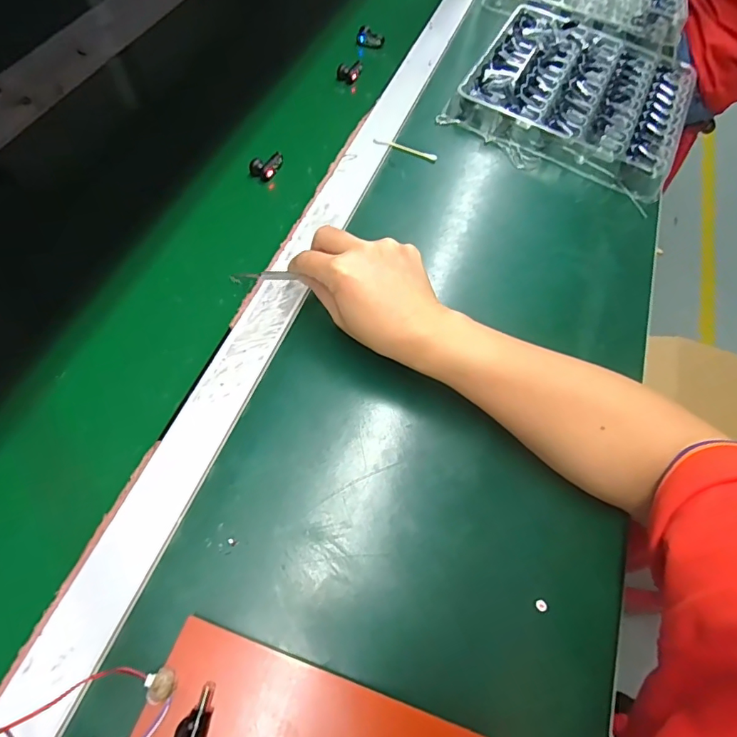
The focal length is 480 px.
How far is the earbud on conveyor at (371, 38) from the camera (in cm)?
61.6
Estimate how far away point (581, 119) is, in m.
0.566
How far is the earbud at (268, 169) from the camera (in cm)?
49.0
